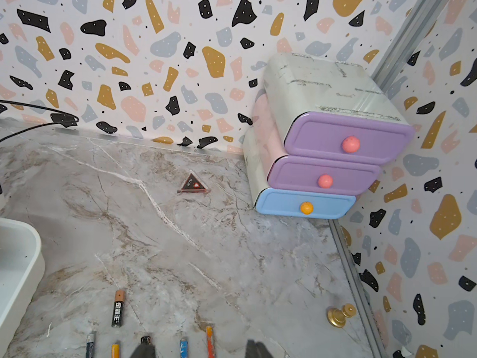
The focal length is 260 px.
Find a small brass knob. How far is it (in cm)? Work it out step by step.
Location: (335, 314)
Opposite edges: (330, 323), (350, 303)
Size in pixels = √((350 - 330)² + (323 - 303)²) = 28 px
Physical size ≈ 4.6 cm
Depth = focal length · physical size / size in pixels = 260 · 4.6 / 28 = 42.7 cm
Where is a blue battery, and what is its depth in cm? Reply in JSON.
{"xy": [182, 345], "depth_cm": 36.4}
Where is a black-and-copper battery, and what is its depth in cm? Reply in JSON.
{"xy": [121, 292], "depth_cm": 39.1}
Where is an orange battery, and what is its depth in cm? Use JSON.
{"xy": [210, 338], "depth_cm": 37.4}
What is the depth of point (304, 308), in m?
0.433
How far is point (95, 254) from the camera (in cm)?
43.3
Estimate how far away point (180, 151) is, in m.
0.623
